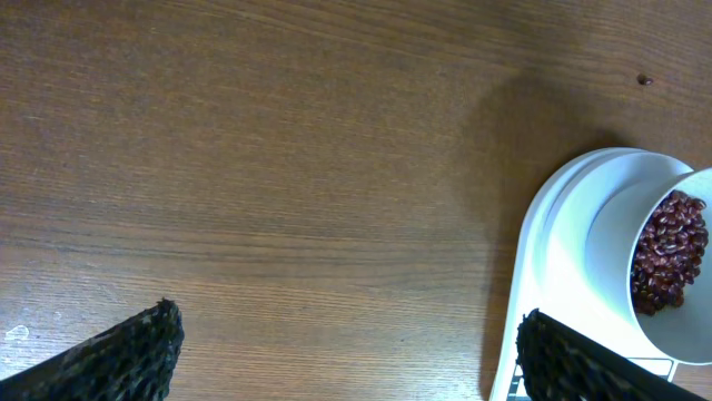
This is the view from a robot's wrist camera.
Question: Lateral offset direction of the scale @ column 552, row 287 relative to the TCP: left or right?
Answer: For the scale @ column 552, row 287, it's right.

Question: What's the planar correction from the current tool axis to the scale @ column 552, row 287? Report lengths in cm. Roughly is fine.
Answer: The gripper should go 14cm to the right and 9cm down.

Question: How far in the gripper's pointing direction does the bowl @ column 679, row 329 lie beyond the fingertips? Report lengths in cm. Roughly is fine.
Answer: Looks like 11cm.

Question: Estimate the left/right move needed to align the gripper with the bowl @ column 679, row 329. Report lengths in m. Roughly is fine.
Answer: 0.22m to the right, roughly.

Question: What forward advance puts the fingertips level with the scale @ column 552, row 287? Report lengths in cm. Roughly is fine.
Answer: Roughly 13cm.

